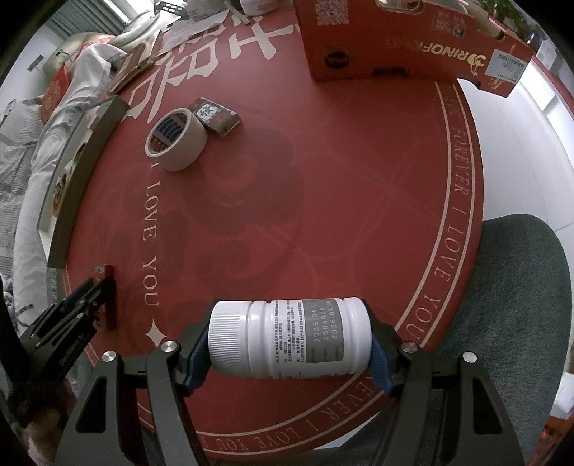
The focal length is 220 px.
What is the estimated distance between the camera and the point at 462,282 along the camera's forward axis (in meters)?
0.11

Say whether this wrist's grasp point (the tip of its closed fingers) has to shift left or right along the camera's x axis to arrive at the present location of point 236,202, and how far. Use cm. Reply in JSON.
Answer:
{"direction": "left", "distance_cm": 3.9}

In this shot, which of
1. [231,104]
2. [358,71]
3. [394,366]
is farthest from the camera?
[231,104]

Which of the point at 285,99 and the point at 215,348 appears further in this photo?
the point at 285,99

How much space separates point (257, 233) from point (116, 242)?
16.5 centimetres

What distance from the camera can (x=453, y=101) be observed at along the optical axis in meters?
0.13

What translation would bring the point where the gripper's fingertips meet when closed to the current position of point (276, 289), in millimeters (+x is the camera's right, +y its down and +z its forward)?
(-9, -9, 9)

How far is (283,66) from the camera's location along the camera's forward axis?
173mm

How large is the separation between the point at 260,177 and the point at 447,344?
17.4 centimetres

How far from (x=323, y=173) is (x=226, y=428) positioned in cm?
20.9

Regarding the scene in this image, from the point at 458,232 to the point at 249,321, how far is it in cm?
14.0

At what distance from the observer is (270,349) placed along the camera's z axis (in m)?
0.08

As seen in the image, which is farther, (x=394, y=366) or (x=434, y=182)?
(x=434, y=182)

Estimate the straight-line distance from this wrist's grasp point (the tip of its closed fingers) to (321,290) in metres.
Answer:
0.02

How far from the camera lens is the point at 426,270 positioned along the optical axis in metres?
0.12

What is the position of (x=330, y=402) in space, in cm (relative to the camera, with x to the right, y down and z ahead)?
(2.7, 10.2, 11.6)

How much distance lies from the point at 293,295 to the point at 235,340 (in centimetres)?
5.7

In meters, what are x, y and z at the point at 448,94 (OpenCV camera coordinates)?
(0.151, -0.144, 0.131)

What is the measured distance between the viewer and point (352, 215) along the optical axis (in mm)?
135

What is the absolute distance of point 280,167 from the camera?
0.497 feet

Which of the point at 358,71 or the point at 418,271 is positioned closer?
the point at 418,271

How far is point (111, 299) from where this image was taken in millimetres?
170

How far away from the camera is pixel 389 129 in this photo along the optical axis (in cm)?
13.9

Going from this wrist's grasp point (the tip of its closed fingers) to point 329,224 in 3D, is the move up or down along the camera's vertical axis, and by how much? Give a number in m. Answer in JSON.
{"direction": "up", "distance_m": 0.050}

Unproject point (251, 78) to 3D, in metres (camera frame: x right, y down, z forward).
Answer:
(-0.039, -0.172, 0.178)

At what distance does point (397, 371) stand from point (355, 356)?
22 millimetres

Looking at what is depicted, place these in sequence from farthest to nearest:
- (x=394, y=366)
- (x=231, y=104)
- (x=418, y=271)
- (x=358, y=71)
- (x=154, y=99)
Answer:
(x=154, y=99)
(x=231, y=104)
(x=358, y=71)
(x=418, y=271)
(x=394, y=366)
